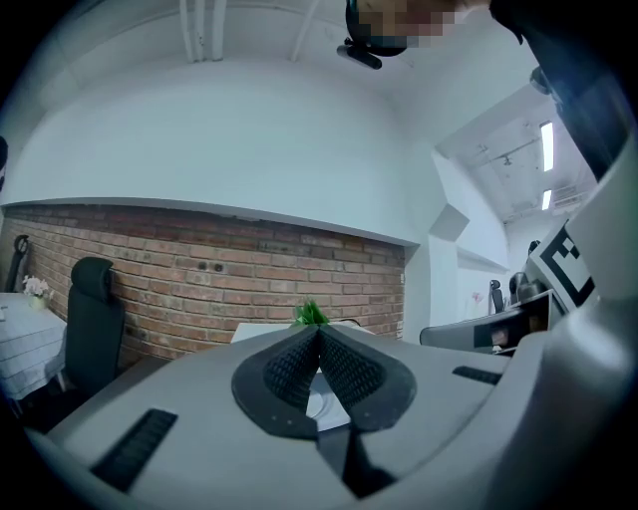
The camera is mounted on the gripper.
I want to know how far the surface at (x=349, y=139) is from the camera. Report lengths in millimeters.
Maybe 752 millimeters.

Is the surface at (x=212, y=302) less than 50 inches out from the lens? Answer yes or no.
Yes

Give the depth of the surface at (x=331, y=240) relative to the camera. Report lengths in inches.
It's 29.7 inches away.

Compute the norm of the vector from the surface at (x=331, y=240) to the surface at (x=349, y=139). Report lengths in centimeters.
The distance is about 61.5 centimeters.

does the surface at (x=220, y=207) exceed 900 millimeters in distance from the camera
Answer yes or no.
No

